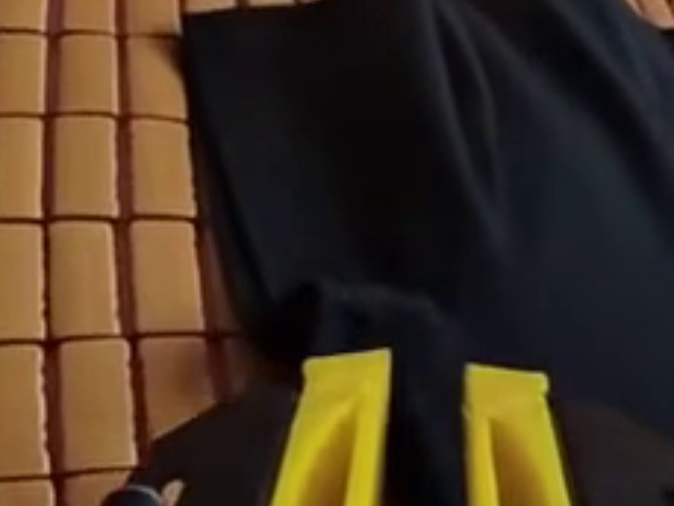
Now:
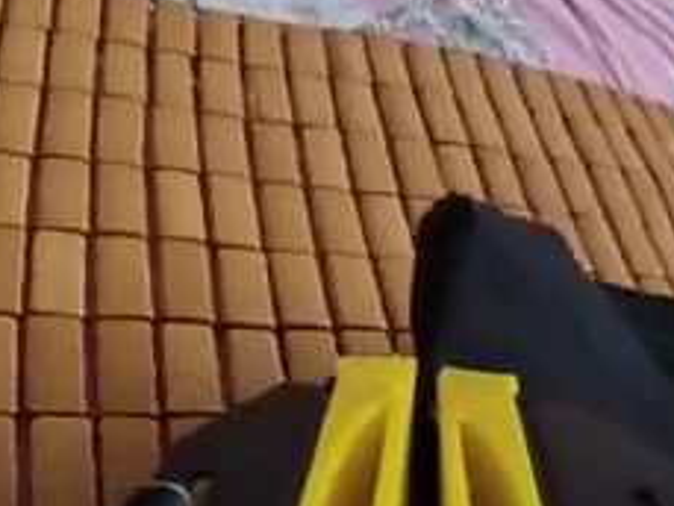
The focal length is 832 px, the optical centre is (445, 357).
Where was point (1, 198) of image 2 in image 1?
out of view
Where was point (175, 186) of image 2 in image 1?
out of view
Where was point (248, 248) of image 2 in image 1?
out of view
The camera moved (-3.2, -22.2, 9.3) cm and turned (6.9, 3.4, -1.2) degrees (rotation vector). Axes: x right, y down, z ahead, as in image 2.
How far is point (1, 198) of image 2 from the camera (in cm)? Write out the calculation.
Same point in image 1: out of view, so can't triangulate
Depth ≈ 31.0 cm
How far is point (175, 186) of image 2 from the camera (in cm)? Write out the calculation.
Same point in image 1: out of view, so can't triangulate
Depth ≈ 35.3 cm
